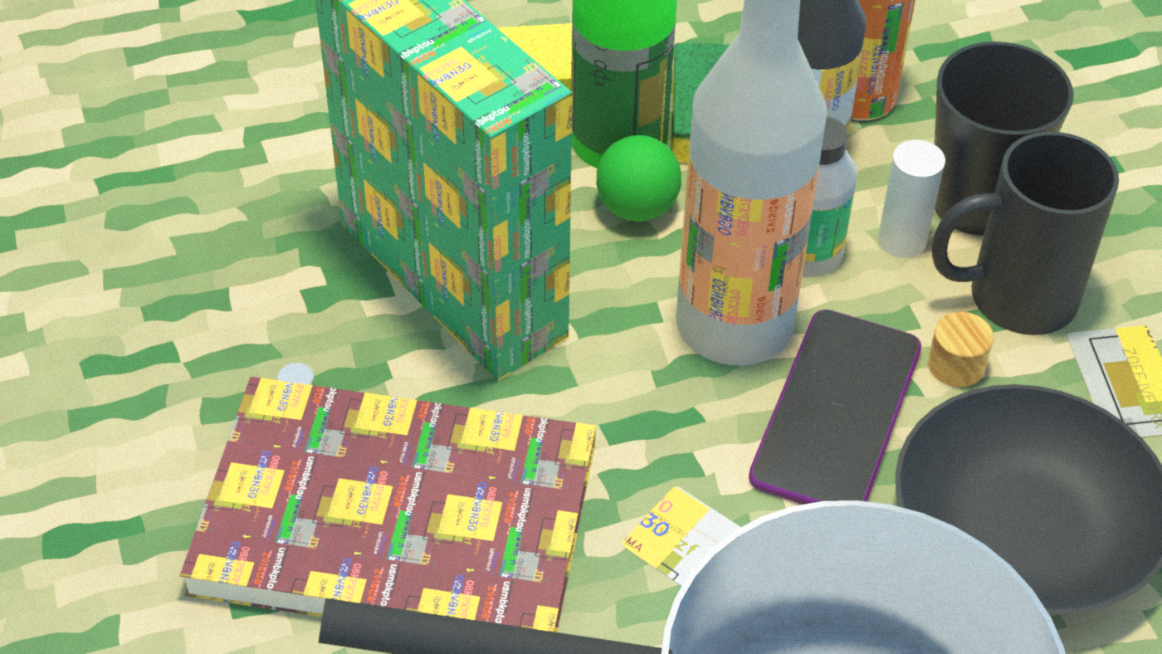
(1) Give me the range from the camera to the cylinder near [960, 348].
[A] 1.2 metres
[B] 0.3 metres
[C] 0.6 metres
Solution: A
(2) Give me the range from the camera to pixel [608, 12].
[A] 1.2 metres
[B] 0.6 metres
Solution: A
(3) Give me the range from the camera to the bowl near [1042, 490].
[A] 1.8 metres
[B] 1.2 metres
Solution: B
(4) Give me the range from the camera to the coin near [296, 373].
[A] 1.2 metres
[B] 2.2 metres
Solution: A
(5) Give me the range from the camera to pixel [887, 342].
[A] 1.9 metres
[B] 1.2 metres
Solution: B
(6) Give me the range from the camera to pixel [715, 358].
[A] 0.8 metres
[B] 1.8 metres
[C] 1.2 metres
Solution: C
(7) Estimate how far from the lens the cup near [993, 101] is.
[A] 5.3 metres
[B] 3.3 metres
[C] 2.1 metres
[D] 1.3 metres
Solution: D
